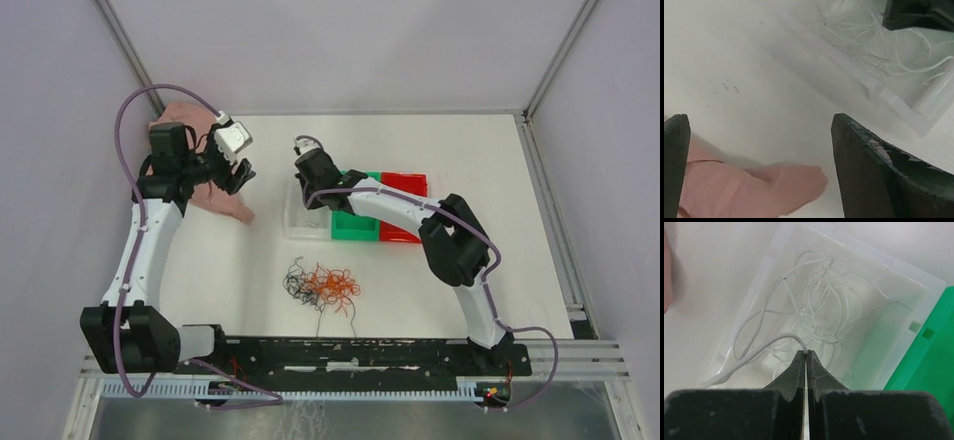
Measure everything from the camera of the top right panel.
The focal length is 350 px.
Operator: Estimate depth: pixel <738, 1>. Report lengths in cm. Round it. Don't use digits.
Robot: forty-three centimetres
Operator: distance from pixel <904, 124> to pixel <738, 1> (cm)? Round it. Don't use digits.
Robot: twenty-five centimetres
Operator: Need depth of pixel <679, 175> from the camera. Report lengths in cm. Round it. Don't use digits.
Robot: thirteen centimetres
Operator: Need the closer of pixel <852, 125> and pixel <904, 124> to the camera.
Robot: pixel <852, 125>
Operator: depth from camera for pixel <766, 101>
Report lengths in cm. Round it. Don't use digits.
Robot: forty-one centimetres
